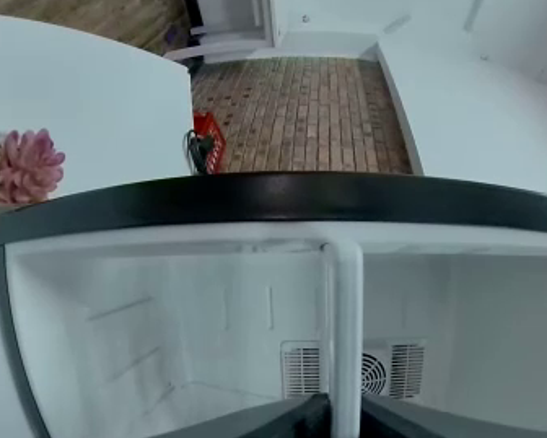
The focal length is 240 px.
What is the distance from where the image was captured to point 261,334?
0.964 ft

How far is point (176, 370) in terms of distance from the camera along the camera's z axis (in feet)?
0.884

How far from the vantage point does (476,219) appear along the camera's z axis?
0.287 feet

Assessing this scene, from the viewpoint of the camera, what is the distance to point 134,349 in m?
0.217

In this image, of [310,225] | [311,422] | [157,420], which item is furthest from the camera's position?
[157,420]

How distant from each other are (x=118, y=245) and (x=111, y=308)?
114mm

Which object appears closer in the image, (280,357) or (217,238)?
(217,238)

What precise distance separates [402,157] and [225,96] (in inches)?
43.44

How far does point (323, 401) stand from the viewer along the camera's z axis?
8.0 cm

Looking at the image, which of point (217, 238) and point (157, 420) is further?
point (157, 420)

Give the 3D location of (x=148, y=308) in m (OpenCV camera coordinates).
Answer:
(-0.138, 0.090, 0.251)

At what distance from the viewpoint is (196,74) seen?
5.890ft

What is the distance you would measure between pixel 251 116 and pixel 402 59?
106.7 cm

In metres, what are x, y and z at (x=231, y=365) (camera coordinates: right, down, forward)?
(-0.063, 0.189, 0.292)

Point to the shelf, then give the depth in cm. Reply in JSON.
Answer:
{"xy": [344, 402], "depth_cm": 6.8}

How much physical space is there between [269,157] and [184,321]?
3.209 ft

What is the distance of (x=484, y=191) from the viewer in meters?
0.084

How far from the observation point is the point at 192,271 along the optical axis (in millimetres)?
300
